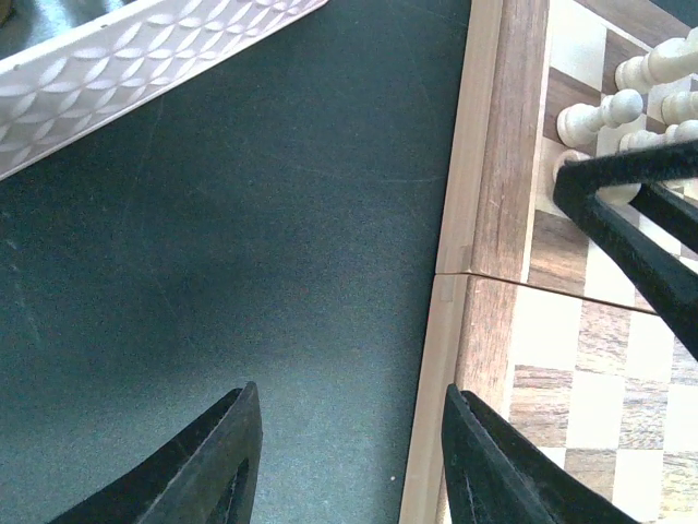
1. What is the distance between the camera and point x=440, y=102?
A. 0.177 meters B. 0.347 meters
A. 0.177 meters
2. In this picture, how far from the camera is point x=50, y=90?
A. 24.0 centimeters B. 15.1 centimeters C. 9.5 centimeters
C. 9.5 centimeters
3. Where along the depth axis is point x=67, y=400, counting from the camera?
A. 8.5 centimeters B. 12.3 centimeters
B. 12.3 centimeters
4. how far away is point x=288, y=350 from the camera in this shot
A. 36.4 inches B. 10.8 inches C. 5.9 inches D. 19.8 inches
C. 5.9 inches
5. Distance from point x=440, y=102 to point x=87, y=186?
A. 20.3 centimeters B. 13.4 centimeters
B. 13.4 centimeters
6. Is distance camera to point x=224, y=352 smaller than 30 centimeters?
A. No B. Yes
B. Yes
